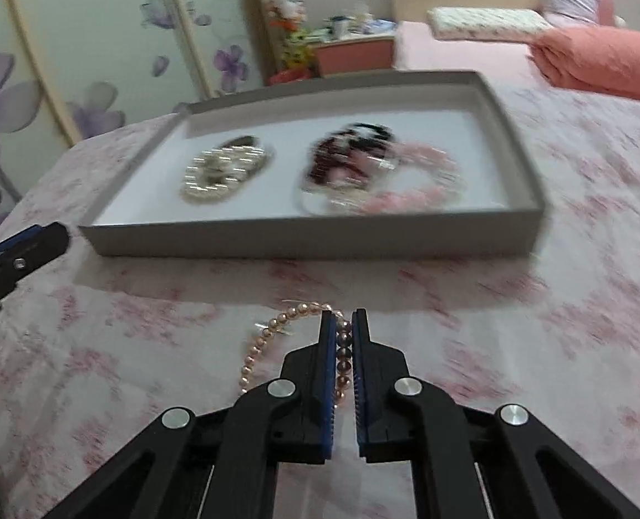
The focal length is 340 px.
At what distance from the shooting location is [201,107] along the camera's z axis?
354 millimetres

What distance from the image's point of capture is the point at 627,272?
13.6 centimetres

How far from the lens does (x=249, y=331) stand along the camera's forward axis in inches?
6.89

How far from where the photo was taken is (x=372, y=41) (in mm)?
1576

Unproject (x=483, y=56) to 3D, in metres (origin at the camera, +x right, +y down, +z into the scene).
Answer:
(0.684, -0.854, 1.137)

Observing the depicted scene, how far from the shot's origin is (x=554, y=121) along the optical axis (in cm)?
24.5

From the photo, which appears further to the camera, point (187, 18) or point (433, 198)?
point (187, 18)

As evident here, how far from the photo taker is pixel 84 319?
0.207m

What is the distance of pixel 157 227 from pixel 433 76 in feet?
0.904

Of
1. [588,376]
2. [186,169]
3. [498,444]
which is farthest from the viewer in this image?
[186,169]

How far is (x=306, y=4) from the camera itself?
1.748 meters

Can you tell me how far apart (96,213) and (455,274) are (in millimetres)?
279

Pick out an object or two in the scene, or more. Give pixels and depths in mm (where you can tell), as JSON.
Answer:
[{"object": "grey tray", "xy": [289, 239], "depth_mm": 186}, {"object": "white pearl bracelet", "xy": [225, 169]}, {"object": "dark red bead bracelet", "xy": [350, 150]}, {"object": "pink pearl necklace", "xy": [267, 338]}, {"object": "pink bead bracelet", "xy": [430, 191]}]

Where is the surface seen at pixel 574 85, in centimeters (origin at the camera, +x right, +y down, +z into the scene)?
(82.0, -55.3, 77.0)

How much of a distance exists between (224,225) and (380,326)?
0.328ft

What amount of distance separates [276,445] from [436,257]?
0.453 feet

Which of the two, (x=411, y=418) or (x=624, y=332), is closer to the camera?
(x=411, y=418)

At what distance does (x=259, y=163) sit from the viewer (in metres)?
0.272
